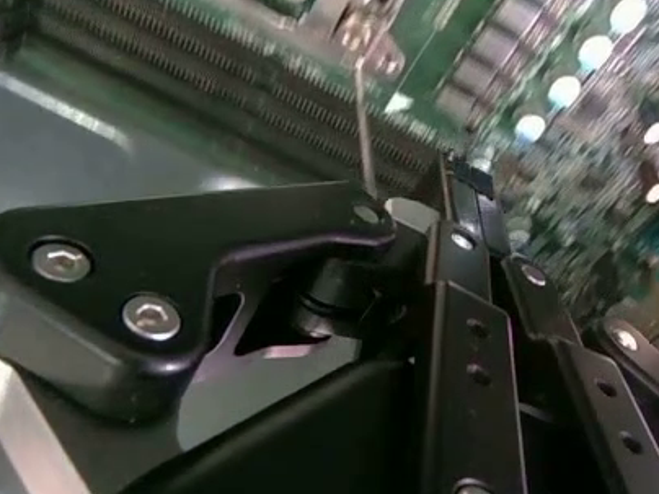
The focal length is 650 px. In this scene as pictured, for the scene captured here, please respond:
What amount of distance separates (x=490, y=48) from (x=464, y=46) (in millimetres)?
10

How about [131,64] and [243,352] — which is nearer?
[243,352]

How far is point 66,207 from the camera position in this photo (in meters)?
0.084

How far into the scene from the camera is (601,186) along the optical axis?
19.8 cm

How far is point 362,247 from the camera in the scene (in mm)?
108

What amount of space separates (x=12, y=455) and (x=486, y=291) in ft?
0.238

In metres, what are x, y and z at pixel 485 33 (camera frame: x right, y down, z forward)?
(0.041, -0.057, 0.167)

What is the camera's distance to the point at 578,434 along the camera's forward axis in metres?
0.082

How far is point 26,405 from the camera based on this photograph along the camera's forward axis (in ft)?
0.239

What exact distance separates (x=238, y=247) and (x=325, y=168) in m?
0.125

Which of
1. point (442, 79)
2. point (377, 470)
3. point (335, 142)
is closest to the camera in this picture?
point (377, 470)

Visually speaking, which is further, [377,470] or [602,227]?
[602,227]

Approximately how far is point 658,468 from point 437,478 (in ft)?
0.108

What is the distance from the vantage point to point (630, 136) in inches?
7.21

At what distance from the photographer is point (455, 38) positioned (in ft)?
0.579

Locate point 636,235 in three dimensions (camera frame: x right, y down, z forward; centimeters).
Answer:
(10.3, -0.4, 20.7)

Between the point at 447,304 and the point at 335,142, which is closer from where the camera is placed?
the point at 447,304

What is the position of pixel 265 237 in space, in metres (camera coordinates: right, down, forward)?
(-0.009, -0.001, 0.097)

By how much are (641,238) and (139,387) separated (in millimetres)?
186

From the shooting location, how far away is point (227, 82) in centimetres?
20.0

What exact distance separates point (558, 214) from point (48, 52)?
0.553 ft

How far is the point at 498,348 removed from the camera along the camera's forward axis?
0.296 ft

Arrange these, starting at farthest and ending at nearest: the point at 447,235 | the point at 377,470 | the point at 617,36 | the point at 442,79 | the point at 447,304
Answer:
the point at 442,79, the point at 617,36, the point at 447,235, the point at 447,304, the point at 377,470
